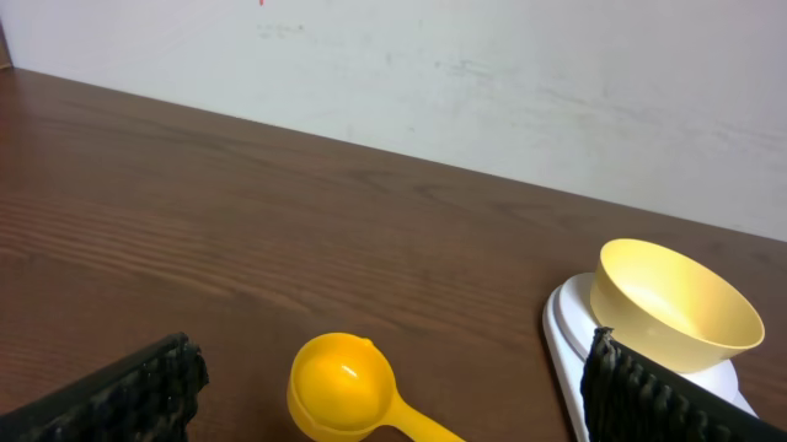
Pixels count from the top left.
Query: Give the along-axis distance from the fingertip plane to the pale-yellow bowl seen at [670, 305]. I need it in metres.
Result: Around 0.208 metres forward.
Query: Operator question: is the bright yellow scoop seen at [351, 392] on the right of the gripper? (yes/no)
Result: No.
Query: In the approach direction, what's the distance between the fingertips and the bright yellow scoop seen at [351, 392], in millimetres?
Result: Close to 103 millimetres.
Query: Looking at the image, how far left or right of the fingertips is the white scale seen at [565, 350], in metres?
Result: Should be 0.131 metres to the right.
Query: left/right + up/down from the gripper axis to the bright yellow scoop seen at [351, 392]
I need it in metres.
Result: You'd move 0.028 metres to the left and 0.130 metres down.
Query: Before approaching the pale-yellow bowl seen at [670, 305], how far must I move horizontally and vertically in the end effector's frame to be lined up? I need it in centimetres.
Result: The alignment correction needed for the pale-yellow bowl seen at [670, 305] in the gripper's own frame is 23.9 centimetres to the right and 14.6 centimetres down.
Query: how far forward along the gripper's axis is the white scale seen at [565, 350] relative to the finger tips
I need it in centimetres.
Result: 16.3 centimetres along the approach axis.
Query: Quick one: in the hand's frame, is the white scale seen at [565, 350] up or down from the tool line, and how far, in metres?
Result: The gripper's vertical error to the white scale seen at [565, 350], expressed in its own frame, is 0.155 metres down.
